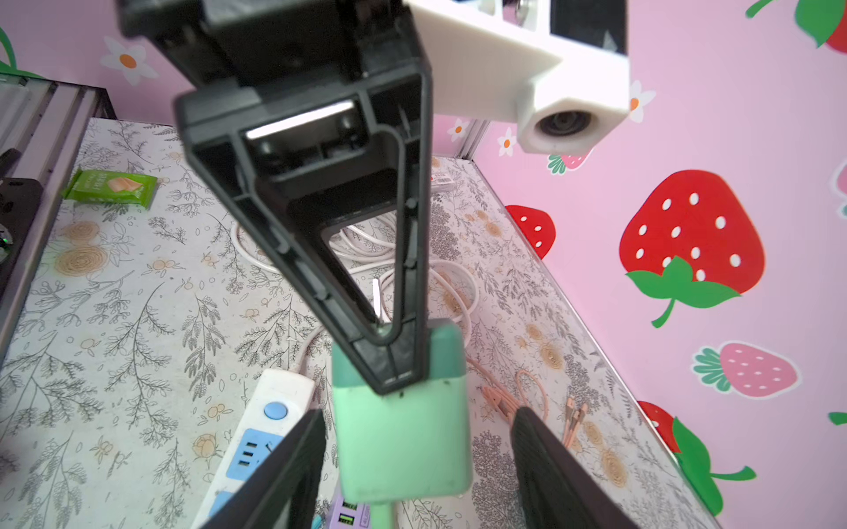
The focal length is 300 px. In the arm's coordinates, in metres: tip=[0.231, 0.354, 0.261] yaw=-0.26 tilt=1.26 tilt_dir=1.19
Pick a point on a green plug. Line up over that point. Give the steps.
Green plug: pixel (402, 440)
Going straight down, the gripper lands at: (414, 427)
Gap right in the picture ≈ -0.006 m
Gap up in the picture ≈ -0.005 m
Picture right, in the arm's axes = (cos(yaw), sin(yaw)) = (cos(-0.26), sin(-0.26)) = (0.966, -0.257)
Picture up, in the arm's axes = (-sin(yaw), cos(yaw)) = (0.257, 0.966)
Move = gap right × picture right + gap up × picture up = -0.006 × (0.966, -0.257) + (-0.005) × (0.257, 0.966) = (-0.007, -0.003) m
New position = tip + move = (0.231, 0.354) + (-0.007, -0.003) = (0.224, 0.351) m
Distance to move = √((-0.007)² + (-0.003)²) = 0.008 m
Lined up before moving (within 0.02 m)? 0.008 < 0.02, so yes
